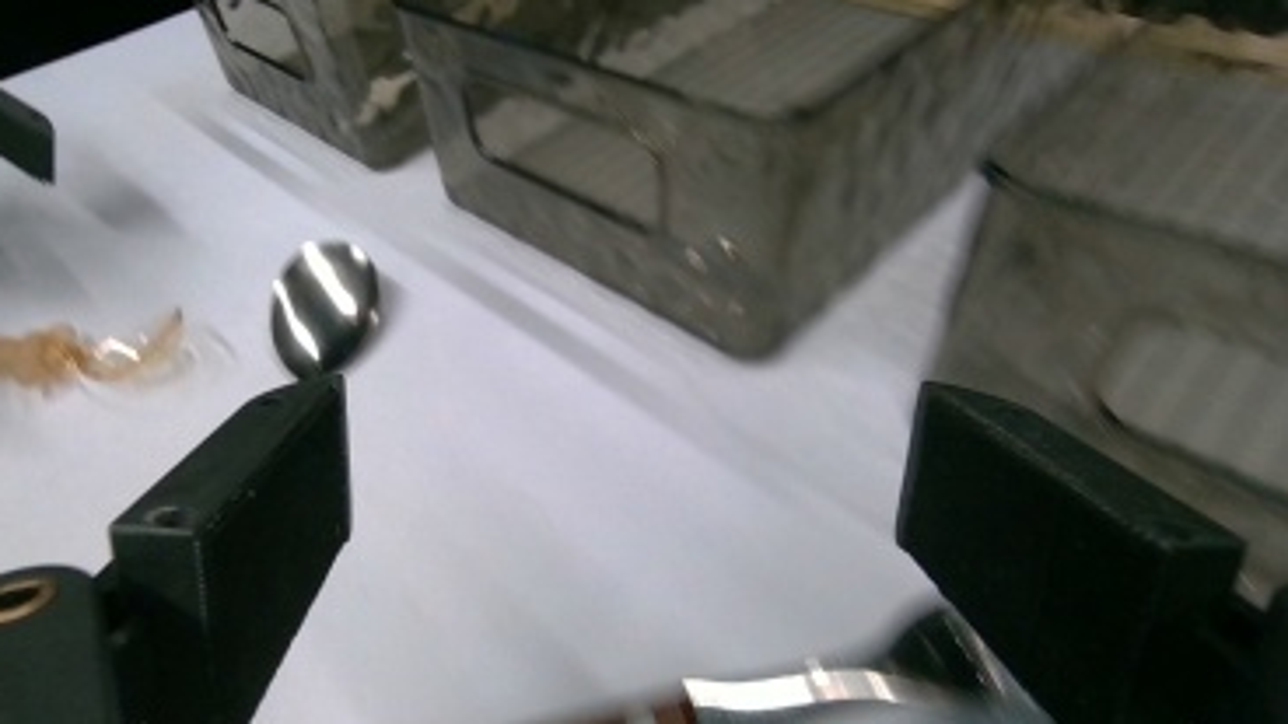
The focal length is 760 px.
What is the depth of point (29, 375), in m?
0.245
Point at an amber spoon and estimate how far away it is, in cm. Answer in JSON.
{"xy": [1, 358], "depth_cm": 24.9}
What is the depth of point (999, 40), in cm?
22.2
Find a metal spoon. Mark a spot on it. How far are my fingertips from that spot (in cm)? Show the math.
Where the fingertips would meet: at (608, 408), depth ≈ 11.2 cm
Metal spoon: at (323, 306), depth ≈ 24.2 cm
Ahead = object depth − fingertip depth = 24.2 − 11.2 = 13.0 cm
Right of the fingertips ≈ -8.0 cm
Down from the fingertips ≈ -2.5 cm
Straight-line distance = √(ahead² + right² + down²) = √(13.0² + (-8.0)² + (-2.5)²) = 15.5 cm
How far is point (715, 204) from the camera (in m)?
0.190
